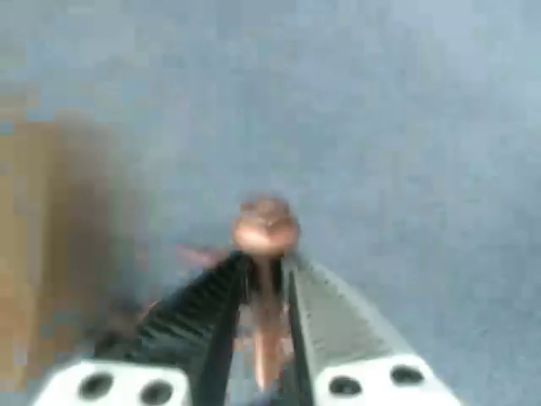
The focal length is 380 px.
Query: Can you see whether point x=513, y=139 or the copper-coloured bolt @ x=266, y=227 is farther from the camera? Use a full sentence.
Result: Of point x=513, y=139 and the copper-coloured bolt @ x=266, y=227, the more distant from the viewpoint is point x=513, y=139.
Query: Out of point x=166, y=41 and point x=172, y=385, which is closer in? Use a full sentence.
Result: Of point x=166, y=41 and point x=172, y=385, the lower depth value goes to point x=172, y=385.
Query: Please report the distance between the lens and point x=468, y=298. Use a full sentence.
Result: The photo places point x=468, y=298 at a depth of 7.3 inches.
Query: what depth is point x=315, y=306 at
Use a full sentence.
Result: Point x=315, y=306 has a depth from the camera of 3.9 inches.
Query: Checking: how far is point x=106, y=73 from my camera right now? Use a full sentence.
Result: The camera is separated from point x=106, y=73 by 7.1 inches.
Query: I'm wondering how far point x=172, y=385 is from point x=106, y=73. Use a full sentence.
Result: The segment joining point x=106, y=73 and point x=172, y=385 has a length of 6.0 inches.
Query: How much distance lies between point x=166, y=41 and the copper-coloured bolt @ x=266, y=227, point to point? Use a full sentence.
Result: The estimated distance from the copper-coloured bolt @ x=266, y=227 to point x=166, y=41 is 4.2 inches.
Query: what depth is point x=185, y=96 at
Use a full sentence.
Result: Seen from the camera, point x=185, y=96 lies at a depth of 7.0 inches.
